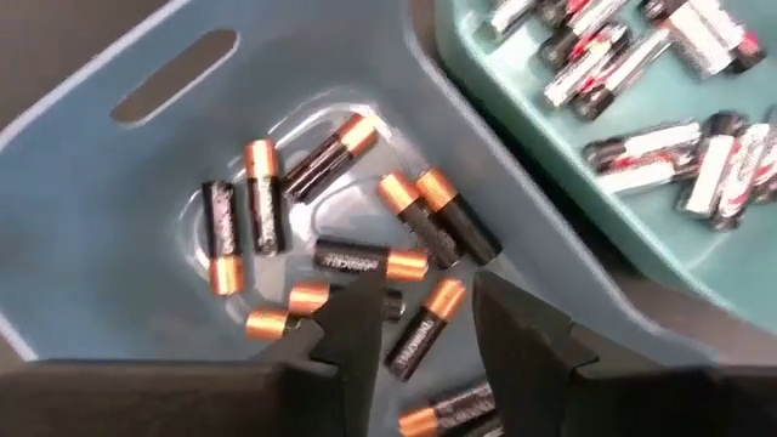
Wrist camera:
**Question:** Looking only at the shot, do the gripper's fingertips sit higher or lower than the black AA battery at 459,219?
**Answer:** Lower

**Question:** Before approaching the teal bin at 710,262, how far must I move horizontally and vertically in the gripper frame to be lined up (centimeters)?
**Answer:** 14.0 cm to the right / 2.5 cm down

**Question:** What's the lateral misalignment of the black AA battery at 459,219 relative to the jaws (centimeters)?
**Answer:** 1.9 cm to the right

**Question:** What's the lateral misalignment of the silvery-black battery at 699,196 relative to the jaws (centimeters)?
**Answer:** 13.1 cm to the right

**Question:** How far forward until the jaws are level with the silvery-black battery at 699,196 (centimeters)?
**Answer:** Roughly 7.7 cm

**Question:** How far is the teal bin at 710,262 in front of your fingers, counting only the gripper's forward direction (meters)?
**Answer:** Roughly 0.070 m

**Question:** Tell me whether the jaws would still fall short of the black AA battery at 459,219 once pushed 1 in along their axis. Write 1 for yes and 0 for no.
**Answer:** 1

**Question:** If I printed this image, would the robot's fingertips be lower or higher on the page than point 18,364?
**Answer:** Higher

